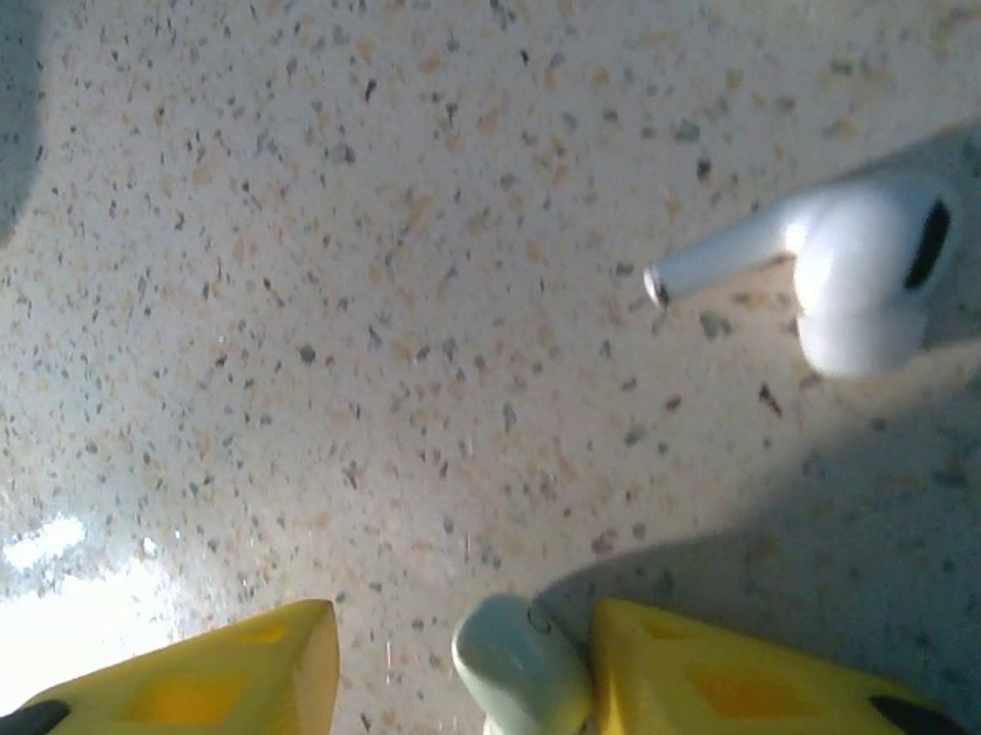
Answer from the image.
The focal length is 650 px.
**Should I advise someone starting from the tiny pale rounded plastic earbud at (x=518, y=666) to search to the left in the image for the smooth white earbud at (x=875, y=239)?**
no

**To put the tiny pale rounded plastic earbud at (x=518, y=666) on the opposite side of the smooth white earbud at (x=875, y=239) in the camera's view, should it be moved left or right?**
right

